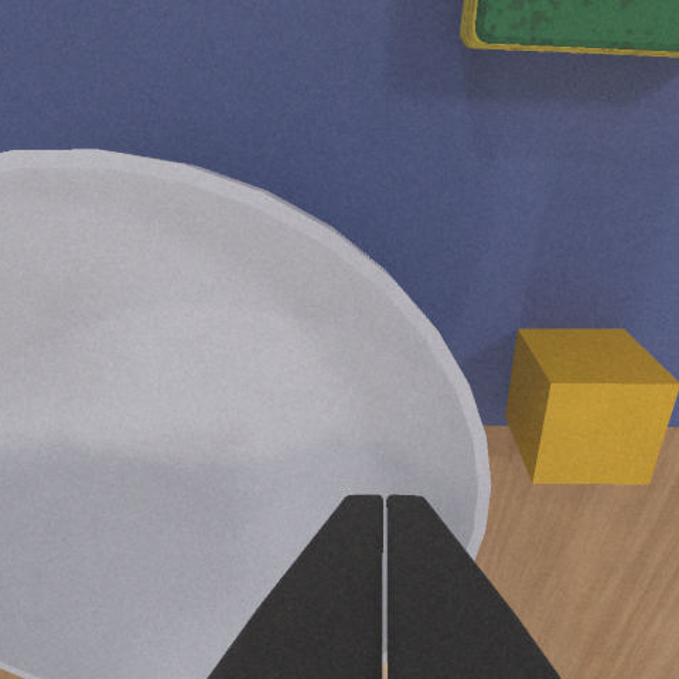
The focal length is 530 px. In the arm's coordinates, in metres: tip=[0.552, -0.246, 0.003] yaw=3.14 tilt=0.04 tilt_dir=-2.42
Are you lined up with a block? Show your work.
Block: at (587, 406)
Spot straight below the gripper: (378, 354)
Error right in the image: about 0.052 m
Error up in the image: about -0.006 m
Image right, in the arm's axes = (cos(yaw), sin(yaw)) = (cos(3.14), sin(3.14)) = (-1.000, 0.002)
Image up, in the arm's axes = (-sin(yaw), cos(yaw)) = (-0.002, -1.000)
Move = error right * image right + error up * image up = 0.052 * (-1.000, 0.002) + (-0.006) * (-0.002, -1.000) = (-0.052, 0.006) m
Target = tip + move = (0.552, -0.246) + (-0.052, 0.006) = (0.500, -0.240) m
Length of the move = sqrt((-0.052)^2 + 0.006^2) = 0.052 m
Lined up (within 0.02 m)? 0.052 >= 0.02, so no
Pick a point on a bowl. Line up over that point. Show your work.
Bowl: at (152, 408)
Spot straight below the gripper: (378, 354)
Error right in the image: about -0.070 m
Error up in the image: about -0.022 m
Image right, in the arm's axes = (cos(yaw), sin(yaw)) = (cos(3.14), sin(3.14)) = (-1.000, 0.002)
Image up, in the arm's axes = (-sin(yaw), cos(yaw)) = (-0.002, -1.000)
Move = error right * image right + error up * image up = -0.070 * (-1.000, 0.002) + (-0.022) * (-0.002, -1.000) = (0.070, 0.022) m
Target = tip + move = (0.552, -0.246) + (0.070, 0.022) = (0.622, -0.224) m
Length of the move = sqrt(0.070^2 + 0.022^2) = 0.073 m
Lined up already (within 0.02 m)? 0.073 >= 0.02, so no
